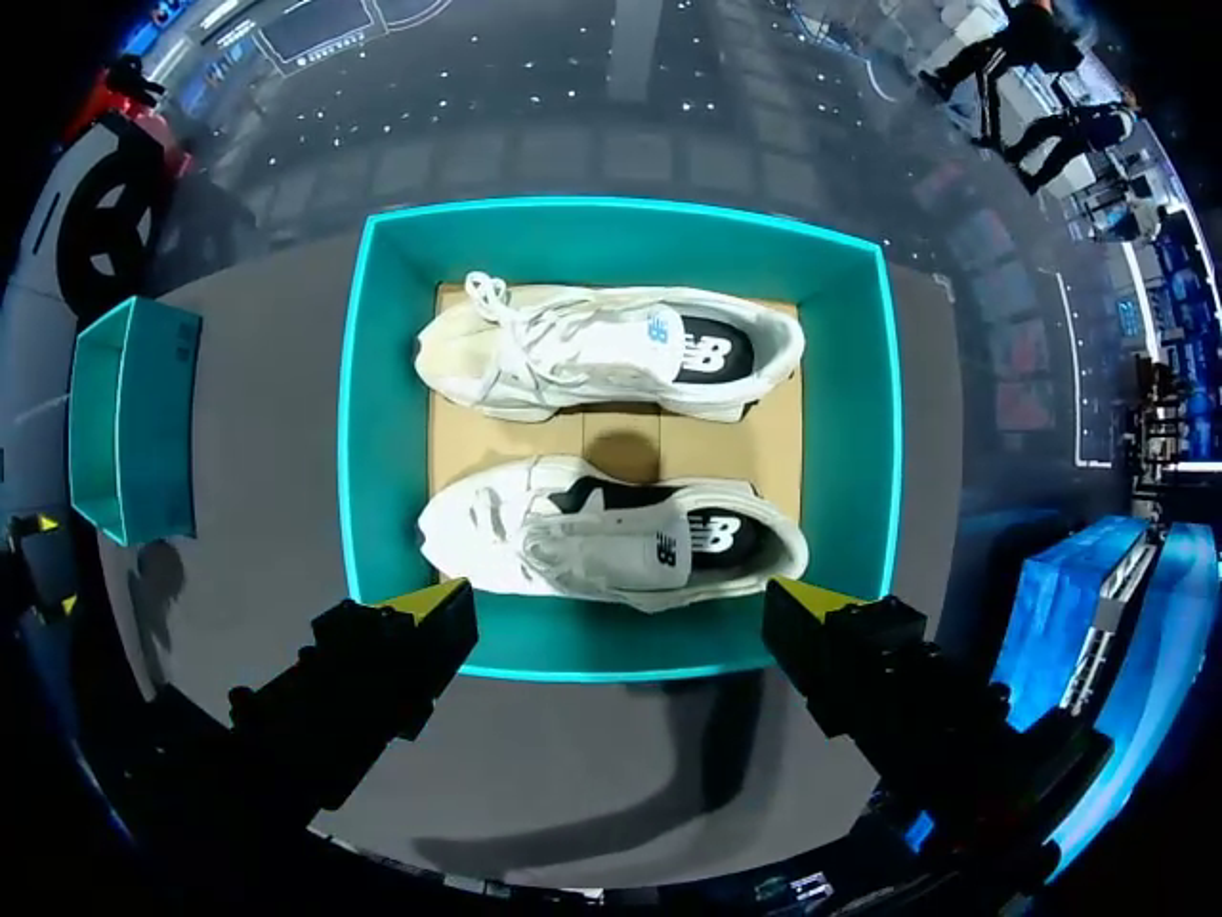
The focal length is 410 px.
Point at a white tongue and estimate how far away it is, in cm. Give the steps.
Position in the image: (646, 342)
Opposite edges: (583, 326), (684, 348)
Size in the image = √((684 − 583)² + (348 − 326)²) = 103 px
Physical size ≈ 6.7 cm
Distance from the camera = focal length × physical size / size in the image = 410 × 6.7 / 103 = 26.7 cm
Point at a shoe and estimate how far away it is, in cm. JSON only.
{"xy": [537, 526], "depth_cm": 25.8}
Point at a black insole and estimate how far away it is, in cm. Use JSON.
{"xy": [718, 354], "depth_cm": 31.0}
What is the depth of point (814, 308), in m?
0.338
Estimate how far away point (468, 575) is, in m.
0.276
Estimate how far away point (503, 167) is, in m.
0.352
